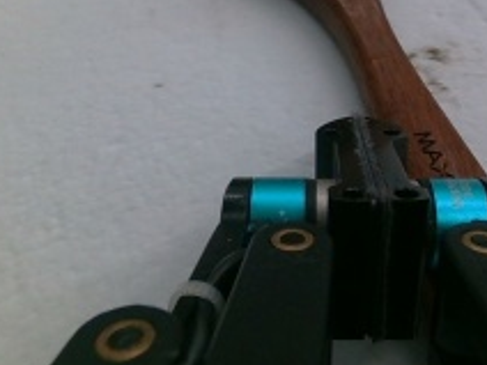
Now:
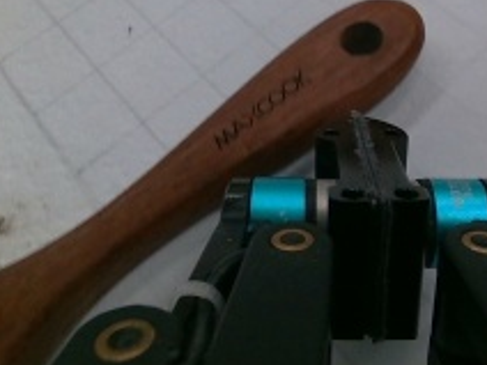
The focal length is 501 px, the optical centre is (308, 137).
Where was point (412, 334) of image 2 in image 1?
on the gripper
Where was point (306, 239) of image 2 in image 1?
on the gripper
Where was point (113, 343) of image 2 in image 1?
on the gripper
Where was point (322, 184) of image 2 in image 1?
on the gripper
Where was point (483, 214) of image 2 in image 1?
on the gripper
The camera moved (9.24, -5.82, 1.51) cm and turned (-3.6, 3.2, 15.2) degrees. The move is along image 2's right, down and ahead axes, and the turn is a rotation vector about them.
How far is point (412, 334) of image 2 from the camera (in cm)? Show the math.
In image 1: it moves with the camera, so can't triangulate
Depth ≈ 7.7 cm
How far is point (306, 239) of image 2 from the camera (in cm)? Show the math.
In image 1: it moves with the camera, so can't triangulate
Depth ≈ 6.9 cm
